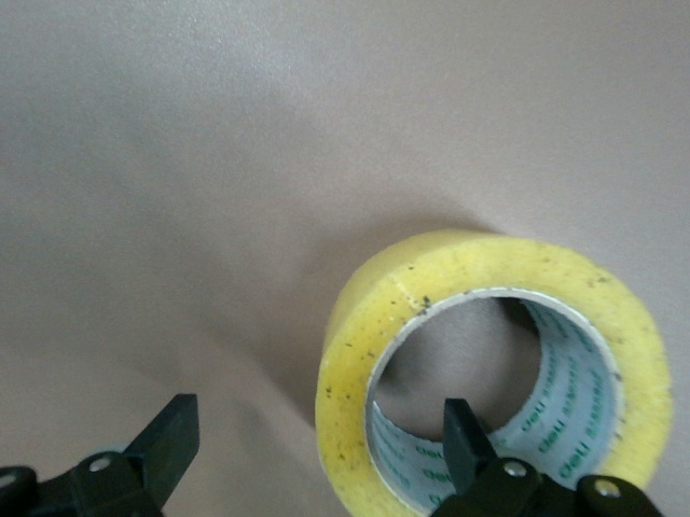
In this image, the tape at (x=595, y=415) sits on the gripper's right.
